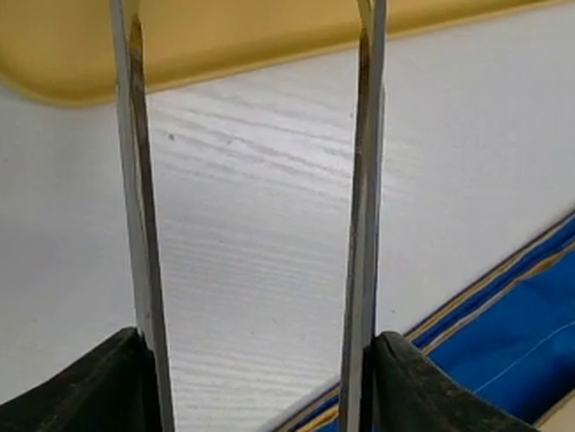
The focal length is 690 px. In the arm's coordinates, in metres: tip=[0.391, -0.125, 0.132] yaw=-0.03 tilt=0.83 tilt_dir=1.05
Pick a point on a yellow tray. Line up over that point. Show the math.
Yellow tray: at (71, 18)
Where the gripper would land: (126, 252)
Offset right in the image ≈ -0.014 m
Offset up in the image ≈ 0.081 m
Image right, in the arm's axes = (cos(yaw), sin(yaw)) = (cos(-0.03), sin(-0.03)) = (1.000, -0.030)
Image up, in the arm's axes = (-sin(yaw), cos(yaw)) = (0.030, 1.000)
Move = offset right · image right + offset up · image up = -0.014 · (1.000, -0.030) + 0.081 · (0.030, 1.000) = (-0.012, 0.081) m
Goal = tip + move = (0.391, -0.125) + (-0.012, 0.081) = (0.379, -0.044) m
Distance to move = √((-0.012)² + 0.081²) = 0.082 m
Lined up before moving (within 0.02 m)? 0.082 ≥ 0.02, so no
